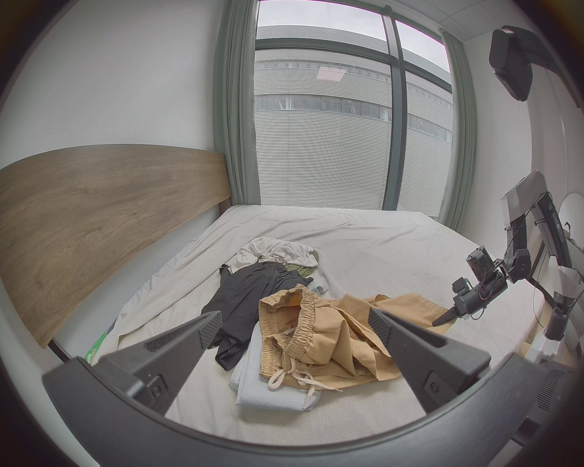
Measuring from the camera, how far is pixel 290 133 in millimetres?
1276

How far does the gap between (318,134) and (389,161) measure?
0.787m

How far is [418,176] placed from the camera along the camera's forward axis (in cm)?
133.3

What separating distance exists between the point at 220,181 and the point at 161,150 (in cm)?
62.5

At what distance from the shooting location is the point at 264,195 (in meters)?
1.466

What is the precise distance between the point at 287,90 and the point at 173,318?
1733mm

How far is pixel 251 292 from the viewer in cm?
40.1

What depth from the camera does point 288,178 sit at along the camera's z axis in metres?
1.422

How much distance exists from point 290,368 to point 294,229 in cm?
73.6

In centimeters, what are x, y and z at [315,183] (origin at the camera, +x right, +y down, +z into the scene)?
(22.4, -48.1, 144.7)

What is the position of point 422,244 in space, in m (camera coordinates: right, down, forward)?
(0.740, 0.062, 0.737)

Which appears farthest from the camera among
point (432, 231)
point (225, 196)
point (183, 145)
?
point (225, 196)

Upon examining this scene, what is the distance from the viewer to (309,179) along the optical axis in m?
1.433

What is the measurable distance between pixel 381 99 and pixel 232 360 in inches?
81.36

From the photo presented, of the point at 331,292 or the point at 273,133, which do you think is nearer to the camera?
the point at 331,292

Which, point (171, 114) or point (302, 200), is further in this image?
point (302, 200)

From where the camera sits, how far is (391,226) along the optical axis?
0.985m

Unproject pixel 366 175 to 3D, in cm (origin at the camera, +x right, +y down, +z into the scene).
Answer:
(75.3, -58.7, 143.4)

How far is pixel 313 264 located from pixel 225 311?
1.137ft

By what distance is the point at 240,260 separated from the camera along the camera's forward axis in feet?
1.710

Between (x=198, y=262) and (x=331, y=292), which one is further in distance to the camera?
(x=198, y=262)

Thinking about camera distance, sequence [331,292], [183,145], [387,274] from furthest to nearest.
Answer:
[183,145]
[387,274]
[331,292]

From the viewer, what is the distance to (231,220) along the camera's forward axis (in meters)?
1.011
